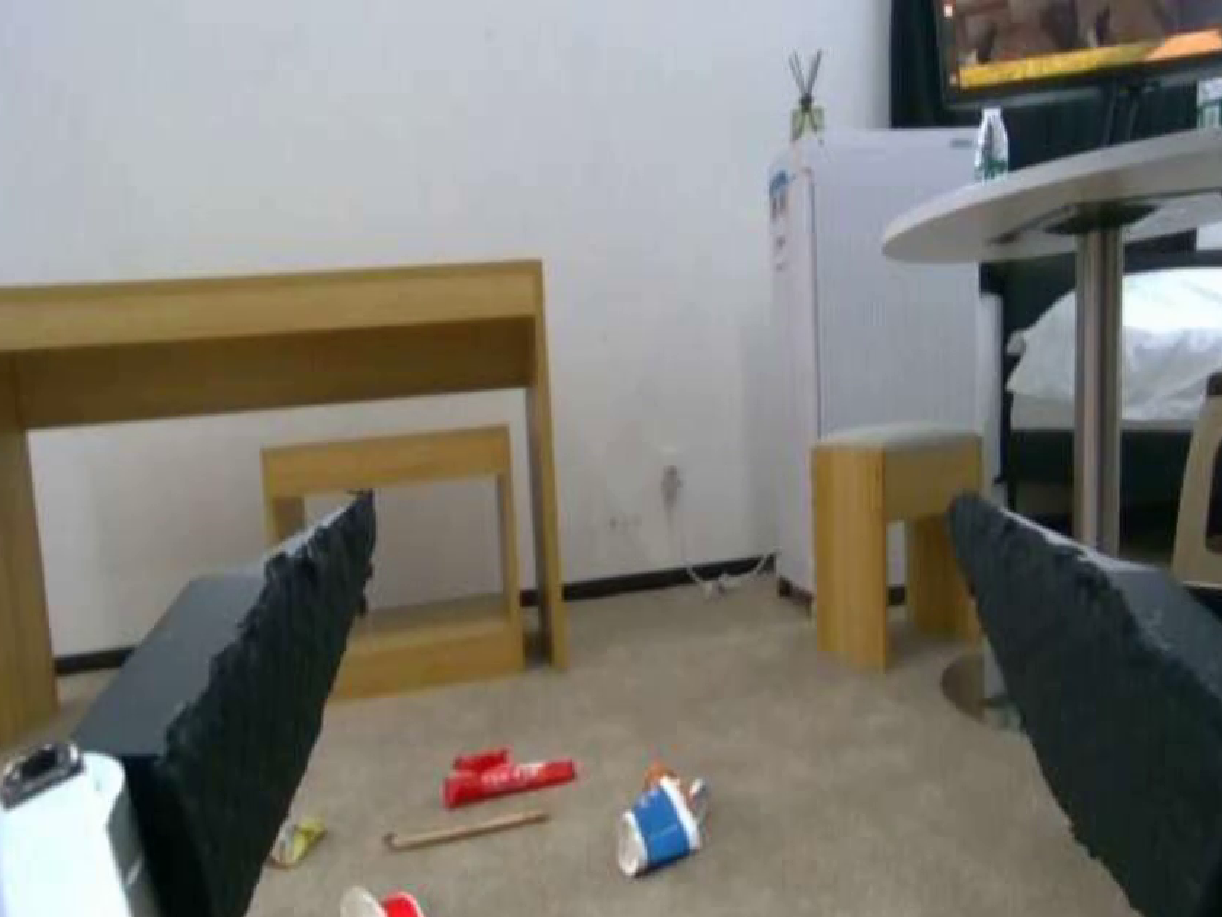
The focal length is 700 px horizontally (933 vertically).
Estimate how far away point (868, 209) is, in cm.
195.6
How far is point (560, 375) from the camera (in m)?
2.408
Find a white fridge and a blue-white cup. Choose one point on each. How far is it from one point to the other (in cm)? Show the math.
White fridge: at (881, 339), depth ≈ 200.3 cm
Blue-white cup: at (658, 833), depth ≈ 100.0 cm
Offset across the image ≈ 102.3 cm
Depth offset = 200.3 - 100.0 = 100.3 cm
Straight-line distance = √(offset across the image² + depth offset²) = √(102.3² + 100.3²) = 143.3 cm
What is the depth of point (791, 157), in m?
2.006
